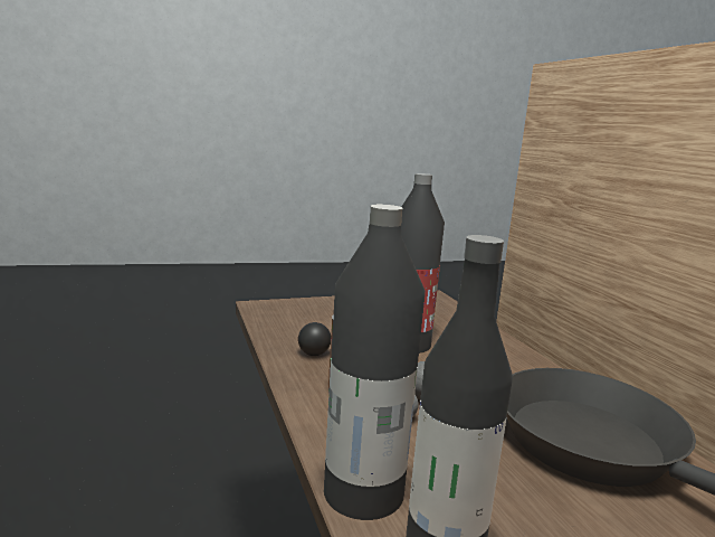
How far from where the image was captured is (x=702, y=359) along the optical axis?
861 millimetres

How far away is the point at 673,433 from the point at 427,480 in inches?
16.22

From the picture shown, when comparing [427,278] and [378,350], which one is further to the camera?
[427,278]

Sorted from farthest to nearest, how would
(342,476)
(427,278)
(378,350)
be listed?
(427,278)
(342,476)
(378,350)

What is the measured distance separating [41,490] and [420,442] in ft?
4.777

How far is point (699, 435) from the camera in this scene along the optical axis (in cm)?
86.9

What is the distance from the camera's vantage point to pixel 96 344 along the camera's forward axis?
94.45 inches

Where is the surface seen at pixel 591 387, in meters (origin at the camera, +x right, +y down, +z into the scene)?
(0.354, 0.179, 0.776)

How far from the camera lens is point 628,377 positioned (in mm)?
1003

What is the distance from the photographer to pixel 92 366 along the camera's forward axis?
2190mm

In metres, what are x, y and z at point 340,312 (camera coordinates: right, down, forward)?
(-0.016, 0.041, 0.487)

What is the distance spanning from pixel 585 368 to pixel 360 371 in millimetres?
801

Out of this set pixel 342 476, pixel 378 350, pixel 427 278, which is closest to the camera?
pixel 378 350

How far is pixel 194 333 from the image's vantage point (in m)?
2.576

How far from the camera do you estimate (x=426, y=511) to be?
45.7 cm

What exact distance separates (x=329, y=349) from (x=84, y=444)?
119.7 centimetres

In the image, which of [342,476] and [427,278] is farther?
[427,278]

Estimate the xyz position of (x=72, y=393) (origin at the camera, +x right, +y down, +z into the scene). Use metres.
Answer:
(-1.069, 0.466, 1.976)

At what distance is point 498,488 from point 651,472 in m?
0.173

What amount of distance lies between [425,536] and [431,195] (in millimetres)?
556

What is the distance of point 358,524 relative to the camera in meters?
0.519

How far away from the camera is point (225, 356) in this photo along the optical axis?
235.6cm
